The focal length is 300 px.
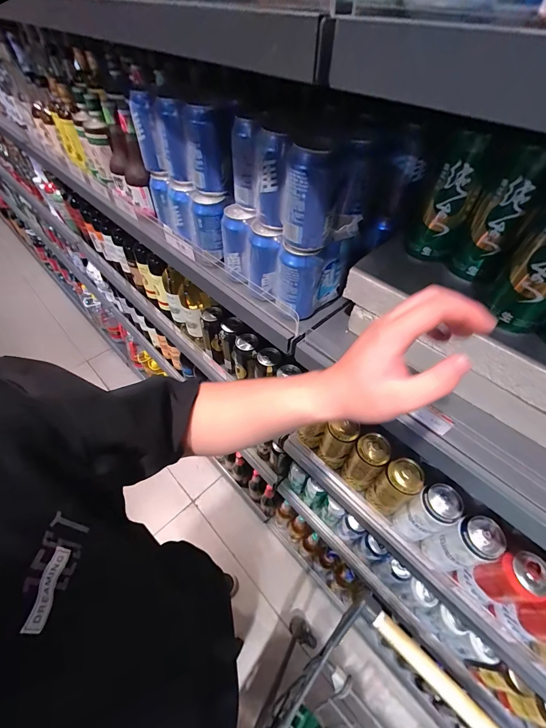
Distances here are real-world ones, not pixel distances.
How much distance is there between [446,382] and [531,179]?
24.6cm

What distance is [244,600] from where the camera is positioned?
124.4 centimetres

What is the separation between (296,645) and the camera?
1.069m

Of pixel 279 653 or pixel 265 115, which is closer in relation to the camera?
pixel 265 115

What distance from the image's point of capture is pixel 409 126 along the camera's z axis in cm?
38.3

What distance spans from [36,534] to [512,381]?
45.7 cm

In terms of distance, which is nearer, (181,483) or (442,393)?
(442,393)

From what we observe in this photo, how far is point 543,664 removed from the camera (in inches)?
18.86

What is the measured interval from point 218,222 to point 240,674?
150.3cm

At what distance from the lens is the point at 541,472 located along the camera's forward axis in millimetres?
335

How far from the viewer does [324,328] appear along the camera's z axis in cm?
47.9

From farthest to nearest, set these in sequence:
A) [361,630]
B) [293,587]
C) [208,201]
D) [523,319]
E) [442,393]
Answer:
1. [293,587]
2. [361,630]
3. [208,201]
4. [523,319]
5. [442,393]

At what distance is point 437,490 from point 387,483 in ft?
0.274

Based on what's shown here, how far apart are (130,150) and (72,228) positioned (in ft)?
2.944

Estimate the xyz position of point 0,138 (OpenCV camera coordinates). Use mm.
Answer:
(-1309, -1082, 1442)

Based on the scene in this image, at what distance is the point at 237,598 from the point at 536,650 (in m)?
1.085

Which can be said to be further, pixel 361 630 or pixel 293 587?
pixel 293 587

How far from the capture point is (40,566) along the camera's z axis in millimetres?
202

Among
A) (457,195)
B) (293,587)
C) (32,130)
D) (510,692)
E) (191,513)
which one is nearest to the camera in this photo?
(457,195)

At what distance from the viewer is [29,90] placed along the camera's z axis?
826mm

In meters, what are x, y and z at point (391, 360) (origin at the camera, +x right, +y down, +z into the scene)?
(0.094, -0.003, 0.238)

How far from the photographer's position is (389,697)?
1.080m

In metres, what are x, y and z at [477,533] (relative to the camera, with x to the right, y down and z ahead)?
(0.328, 0.272, 0.482)
